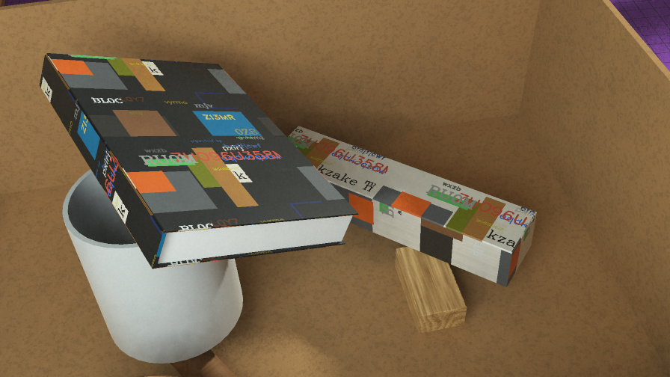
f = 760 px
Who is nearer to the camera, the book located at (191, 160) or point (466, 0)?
book located at (191, 160)
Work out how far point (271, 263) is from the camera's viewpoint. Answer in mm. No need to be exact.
568
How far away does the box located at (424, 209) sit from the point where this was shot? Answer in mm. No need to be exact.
526
